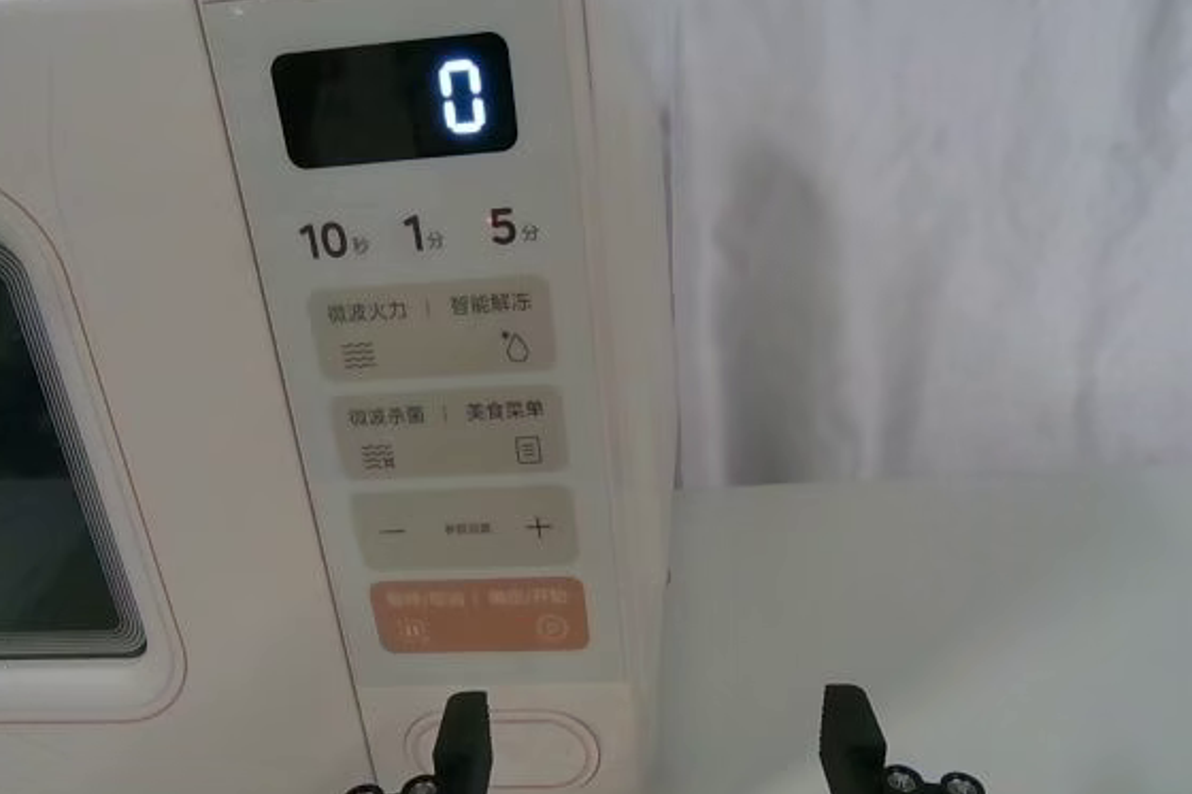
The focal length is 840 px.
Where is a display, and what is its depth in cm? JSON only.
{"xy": [416, 98], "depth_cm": 18.0}
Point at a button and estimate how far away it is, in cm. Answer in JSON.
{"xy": [516, 526], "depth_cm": 21.6}
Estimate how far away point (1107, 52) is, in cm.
47.2
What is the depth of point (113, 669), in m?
0.251
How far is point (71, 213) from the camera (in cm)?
19.7
